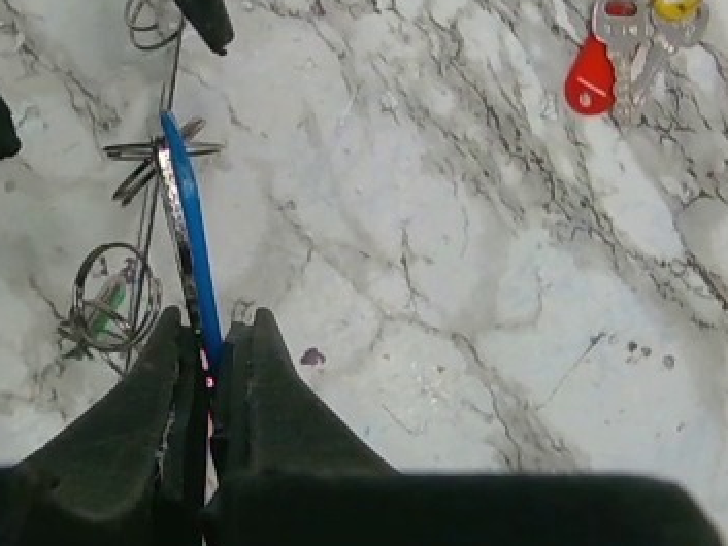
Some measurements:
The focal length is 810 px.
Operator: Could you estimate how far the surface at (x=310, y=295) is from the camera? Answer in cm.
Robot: 31.9 centimetres.
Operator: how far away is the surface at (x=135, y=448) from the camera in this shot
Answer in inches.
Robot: I'd say 3.2 inches.
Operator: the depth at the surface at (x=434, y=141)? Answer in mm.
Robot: It's 327 millimetres away.
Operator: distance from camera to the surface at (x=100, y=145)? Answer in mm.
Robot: 292 millimetres.
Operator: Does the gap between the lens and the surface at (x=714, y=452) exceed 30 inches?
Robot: no
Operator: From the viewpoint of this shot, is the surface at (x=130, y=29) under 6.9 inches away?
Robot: no
